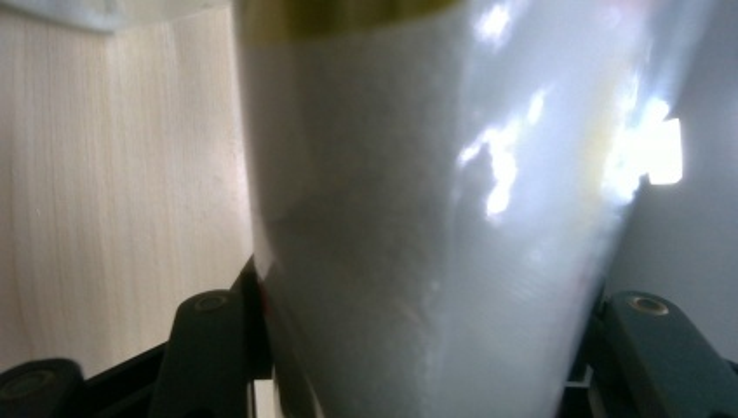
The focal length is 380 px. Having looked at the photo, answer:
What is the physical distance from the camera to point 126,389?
6.3 centimetres

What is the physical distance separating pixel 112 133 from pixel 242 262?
10.4 centimetres

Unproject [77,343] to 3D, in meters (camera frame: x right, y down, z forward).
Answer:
(-0.106, 0.049, 0.137)

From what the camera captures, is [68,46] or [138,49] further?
[138,49]

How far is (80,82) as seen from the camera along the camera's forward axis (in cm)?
14.4

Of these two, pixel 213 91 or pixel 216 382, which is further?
pixel 213 91

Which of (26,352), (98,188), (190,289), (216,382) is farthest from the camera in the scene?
(190,289)

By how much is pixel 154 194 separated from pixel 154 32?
0.253 ft

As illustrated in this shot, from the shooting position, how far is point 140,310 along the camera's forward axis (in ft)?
0.53

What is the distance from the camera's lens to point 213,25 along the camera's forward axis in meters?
0.22

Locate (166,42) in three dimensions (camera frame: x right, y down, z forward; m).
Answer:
(-0.100, -0.082, 0.185)

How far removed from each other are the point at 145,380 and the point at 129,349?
11.3 centimetres

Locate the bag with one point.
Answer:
(436, 229)

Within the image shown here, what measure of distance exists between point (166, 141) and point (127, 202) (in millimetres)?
37

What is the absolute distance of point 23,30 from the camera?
127 mm

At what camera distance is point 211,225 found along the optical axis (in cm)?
20.8

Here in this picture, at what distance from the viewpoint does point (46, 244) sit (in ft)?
0.42

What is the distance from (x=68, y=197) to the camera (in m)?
0.14
